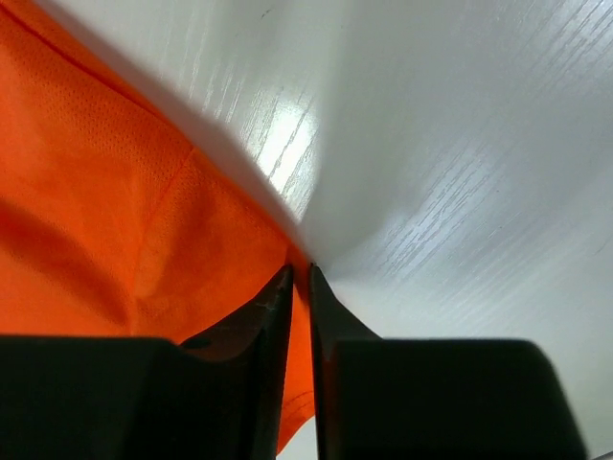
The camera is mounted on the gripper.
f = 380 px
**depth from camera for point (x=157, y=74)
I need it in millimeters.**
115 millimeters from the camera.

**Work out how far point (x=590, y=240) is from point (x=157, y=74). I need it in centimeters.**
Just about 14.8 centimeters.

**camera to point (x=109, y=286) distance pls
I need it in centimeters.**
Around 16.7 centimeters.

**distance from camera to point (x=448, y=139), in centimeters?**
It's 11.1 centimeters away.

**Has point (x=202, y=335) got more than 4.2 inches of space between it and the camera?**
No

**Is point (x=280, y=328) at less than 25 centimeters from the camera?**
Yes

